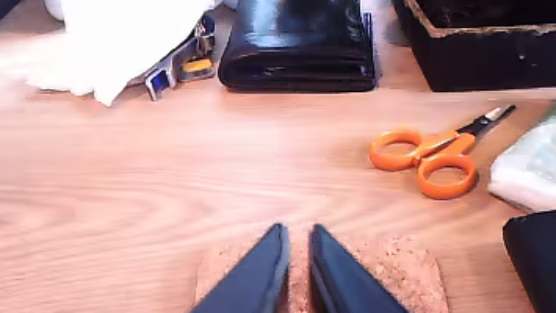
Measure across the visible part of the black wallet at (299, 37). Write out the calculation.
Real size ≈ 8.7 cm
Opposite edges: (231, 36), (372, 40)
Size in the image = sqrt((372 - 231)^2 + (40 - 36)^2) = 141 px
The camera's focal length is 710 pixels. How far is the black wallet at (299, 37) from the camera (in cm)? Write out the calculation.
Depth = focal length * real size / size in the image = 710 * 8.7 / 141 = 43.8 cm
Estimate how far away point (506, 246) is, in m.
0.290
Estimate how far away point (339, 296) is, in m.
0.099
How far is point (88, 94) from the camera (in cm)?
43.2
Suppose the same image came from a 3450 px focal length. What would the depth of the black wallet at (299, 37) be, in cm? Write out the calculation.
Depth = focal length * real size / size in the image = 3450 * 8.7 / 141 = 212.9 cm
